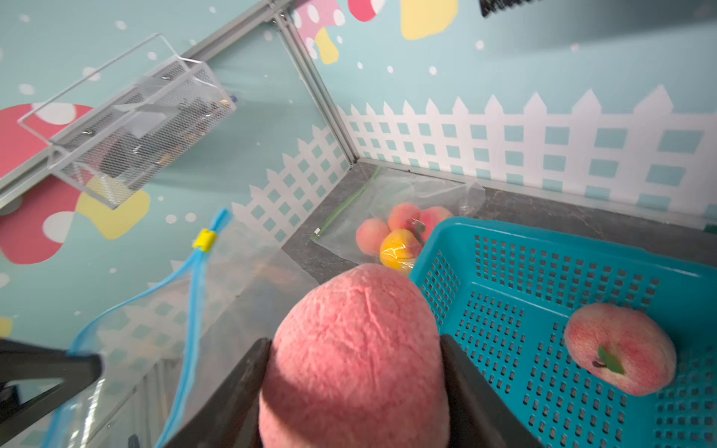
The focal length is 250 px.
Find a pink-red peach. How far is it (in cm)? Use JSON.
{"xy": [404, 215], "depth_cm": 47.6}
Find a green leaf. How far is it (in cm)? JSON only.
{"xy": [608, 358], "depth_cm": 23.2}
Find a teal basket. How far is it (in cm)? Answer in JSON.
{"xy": [504, 279], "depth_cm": 35.3}
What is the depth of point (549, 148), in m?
0.418
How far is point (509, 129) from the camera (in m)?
0.440
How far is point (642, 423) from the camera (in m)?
0.242
